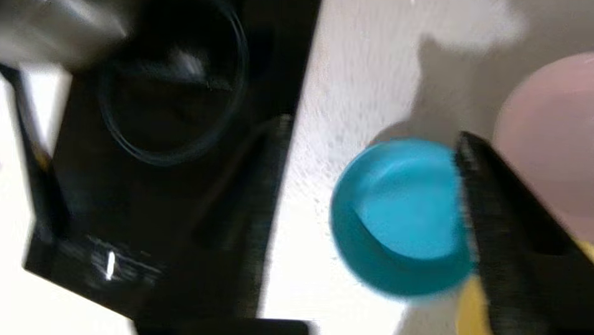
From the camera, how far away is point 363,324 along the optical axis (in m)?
0.342

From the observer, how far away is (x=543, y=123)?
31.0 centimetres

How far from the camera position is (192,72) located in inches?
17.32

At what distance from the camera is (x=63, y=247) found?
1.614ft

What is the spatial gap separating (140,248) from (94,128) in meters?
0.153

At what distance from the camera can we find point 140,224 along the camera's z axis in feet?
1.480

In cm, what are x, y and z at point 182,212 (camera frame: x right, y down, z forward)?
(-11.6, 4.5, 43.1)

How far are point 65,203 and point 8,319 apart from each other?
16.6cm

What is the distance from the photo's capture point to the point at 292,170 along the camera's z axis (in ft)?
1.263

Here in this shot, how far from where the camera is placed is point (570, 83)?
0.299 metres

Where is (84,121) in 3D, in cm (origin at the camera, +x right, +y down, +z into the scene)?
(-24.6, -5.4, 49.3)

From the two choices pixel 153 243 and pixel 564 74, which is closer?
pixel 564 74

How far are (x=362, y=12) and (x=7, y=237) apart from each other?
0.504m

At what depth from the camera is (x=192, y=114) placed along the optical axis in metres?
0.435

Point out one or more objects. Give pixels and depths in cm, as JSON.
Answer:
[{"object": "blue bowl", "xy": [398, 214], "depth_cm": 33.6}]

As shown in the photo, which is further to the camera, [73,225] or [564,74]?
[73,225]

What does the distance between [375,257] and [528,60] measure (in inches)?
7.96
